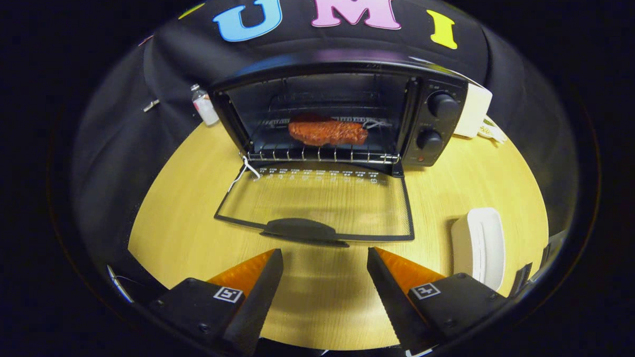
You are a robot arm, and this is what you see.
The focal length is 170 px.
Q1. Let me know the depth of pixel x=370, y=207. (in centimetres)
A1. 22.6 centimetres

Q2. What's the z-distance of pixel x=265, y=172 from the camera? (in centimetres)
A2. 29.9 centimetres

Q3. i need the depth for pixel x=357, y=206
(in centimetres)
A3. 23.0 centimetres

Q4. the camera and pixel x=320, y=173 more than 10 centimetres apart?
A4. yes

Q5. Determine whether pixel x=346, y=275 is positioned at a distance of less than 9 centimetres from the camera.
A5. no

